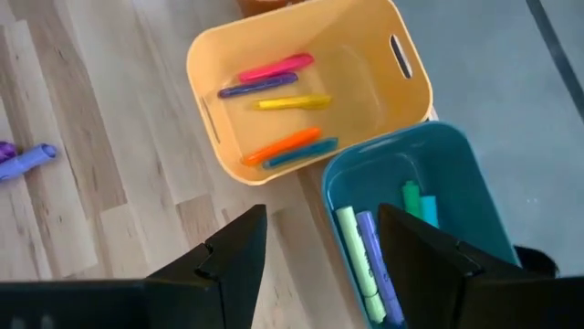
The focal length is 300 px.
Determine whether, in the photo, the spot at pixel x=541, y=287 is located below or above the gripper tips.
below
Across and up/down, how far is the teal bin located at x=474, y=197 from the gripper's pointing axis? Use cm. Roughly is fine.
16 centimeters right, 7 centimeters down
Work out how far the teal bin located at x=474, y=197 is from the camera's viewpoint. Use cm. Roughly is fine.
28 centimeters
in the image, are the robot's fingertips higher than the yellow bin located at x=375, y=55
no
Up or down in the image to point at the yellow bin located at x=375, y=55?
up
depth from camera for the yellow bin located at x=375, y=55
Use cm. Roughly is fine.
33 centimeters
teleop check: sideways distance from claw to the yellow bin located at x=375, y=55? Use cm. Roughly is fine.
8 centimeters right
